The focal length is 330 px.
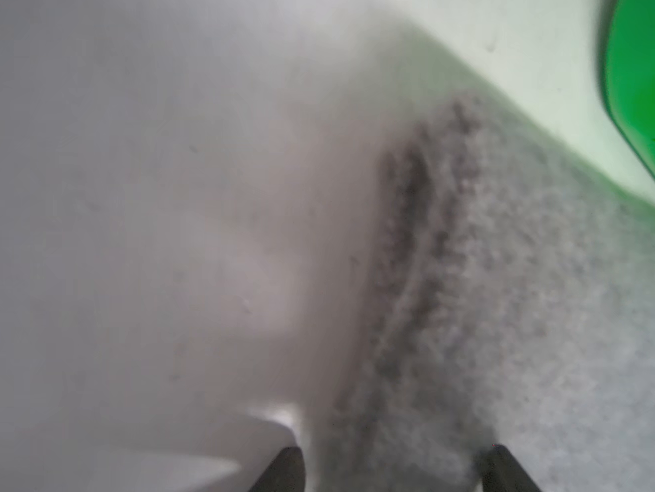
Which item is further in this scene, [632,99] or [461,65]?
[632,99]

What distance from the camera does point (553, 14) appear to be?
10.9 cm

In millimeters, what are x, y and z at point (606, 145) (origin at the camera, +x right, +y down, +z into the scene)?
(124, -42, 138)

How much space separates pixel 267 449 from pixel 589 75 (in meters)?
0.171

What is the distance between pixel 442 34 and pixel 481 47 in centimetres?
1.6

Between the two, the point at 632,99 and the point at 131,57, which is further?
the point at 632,99

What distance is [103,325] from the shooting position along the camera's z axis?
0.072 meters

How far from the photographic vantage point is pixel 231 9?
2.77 inches

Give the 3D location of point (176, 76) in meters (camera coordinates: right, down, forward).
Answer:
(-0.029, -0.031, 0.069)

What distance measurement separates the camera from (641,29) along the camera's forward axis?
106 mm

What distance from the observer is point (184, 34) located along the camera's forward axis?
0.068m

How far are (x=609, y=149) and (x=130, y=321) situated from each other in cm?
18.9

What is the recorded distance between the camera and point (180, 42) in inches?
2.67

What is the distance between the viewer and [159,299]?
0.076 meters

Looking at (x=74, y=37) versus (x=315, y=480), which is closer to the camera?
(x=74, y=37)

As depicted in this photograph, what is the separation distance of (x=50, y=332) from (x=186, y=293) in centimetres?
2.4

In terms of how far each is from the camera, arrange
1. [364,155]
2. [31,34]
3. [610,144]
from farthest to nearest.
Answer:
[610,144], [364,155], [31,34]

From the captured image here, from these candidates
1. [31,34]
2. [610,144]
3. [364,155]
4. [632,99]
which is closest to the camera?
[31,34]

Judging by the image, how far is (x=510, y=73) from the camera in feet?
0.345

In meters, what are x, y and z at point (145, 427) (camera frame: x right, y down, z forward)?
(-0.041, 0.039, 0.080)

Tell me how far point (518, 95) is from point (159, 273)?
0.120 meters

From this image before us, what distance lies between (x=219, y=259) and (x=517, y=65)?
110 mm

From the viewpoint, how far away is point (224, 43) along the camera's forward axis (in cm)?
7.1
